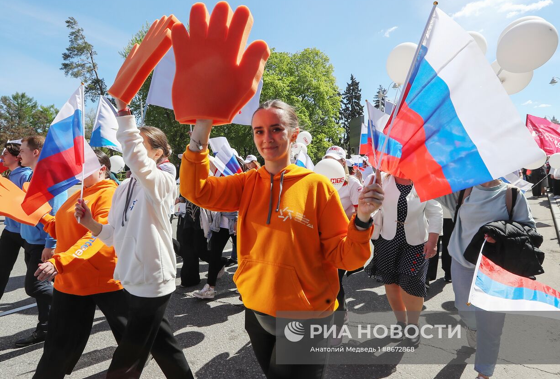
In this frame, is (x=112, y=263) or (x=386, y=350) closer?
(x=112, y=263)

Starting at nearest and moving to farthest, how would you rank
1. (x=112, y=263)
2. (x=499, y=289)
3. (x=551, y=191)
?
(x=499, y=289)
(x=112, y=263)
(x=551, y=191)

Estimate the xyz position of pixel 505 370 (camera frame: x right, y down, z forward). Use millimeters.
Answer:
(1992, 1604, 3167)

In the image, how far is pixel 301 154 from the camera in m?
5.82

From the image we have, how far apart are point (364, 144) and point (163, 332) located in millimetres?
4927

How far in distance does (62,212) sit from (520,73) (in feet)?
19.0

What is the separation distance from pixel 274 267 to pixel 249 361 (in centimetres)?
199

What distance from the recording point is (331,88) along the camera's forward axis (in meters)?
36.3

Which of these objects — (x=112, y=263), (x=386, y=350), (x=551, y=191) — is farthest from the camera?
(x=551, y=191)

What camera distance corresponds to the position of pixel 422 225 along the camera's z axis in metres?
3.53

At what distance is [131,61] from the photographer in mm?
1831

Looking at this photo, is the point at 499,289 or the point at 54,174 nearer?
the point at 499,289

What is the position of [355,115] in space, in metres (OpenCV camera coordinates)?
(14.28, -14.00, 68.48)

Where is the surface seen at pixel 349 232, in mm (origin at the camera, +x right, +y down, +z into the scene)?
(318, 198, 1645)

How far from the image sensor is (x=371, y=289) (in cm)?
526

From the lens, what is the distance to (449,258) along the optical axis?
5.67 m

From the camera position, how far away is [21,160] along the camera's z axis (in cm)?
401

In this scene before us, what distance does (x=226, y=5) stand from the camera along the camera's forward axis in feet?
5.15

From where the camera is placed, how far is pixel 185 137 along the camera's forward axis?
1175 inches

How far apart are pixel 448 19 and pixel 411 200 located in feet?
7.00

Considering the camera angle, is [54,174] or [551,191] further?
[551,191]

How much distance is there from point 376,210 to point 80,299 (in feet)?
7.53

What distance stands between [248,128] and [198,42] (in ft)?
93.8
